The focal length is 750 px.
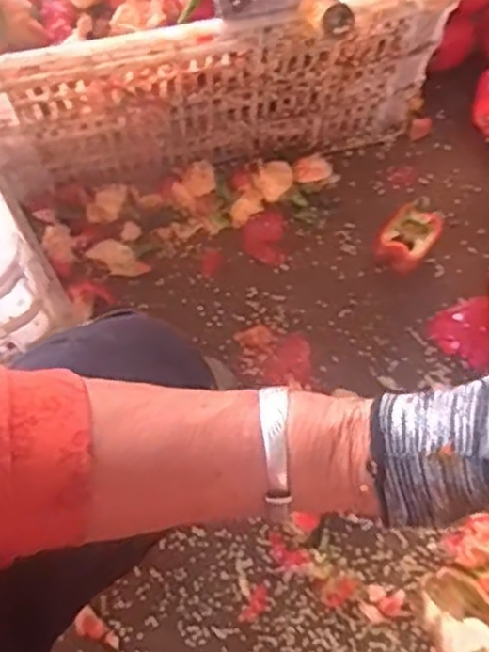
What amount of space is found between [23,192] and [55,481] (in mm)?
652

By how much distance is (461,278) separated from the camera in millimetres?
934

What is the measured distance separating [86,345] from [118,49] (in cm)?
38.7

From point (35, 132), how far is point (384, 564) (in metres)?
0.599

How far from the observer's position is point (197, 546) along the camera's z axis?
2.706ft

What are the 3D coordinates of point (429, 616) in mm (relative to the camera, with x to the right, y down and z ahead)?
(194, 304, 798)

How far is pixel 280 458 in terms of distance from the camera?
0.325 m

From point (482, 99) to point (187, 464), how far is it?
78.4cm

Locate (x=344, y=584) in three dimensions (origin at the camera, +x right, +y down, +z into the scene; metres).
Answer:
(0.107, 0.275, 0.808)

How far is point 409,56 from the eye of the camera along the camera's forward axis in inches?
32.49

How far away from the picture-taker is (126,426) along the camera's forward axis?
325 mm

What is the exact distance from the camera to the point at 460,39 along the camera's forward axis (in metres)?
0.975

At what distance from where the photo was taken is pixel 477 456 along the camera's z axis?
29.1 cm

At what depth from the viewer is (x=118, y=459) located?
0.321m

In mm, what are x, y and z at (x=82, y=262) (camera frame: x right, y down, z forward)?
(-197, -79, 907)

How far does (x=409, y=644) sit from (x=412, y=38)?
25.28 inches

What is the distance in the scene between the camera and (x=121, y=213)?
3.016 ft

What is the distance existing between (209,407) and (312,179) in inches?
25.87
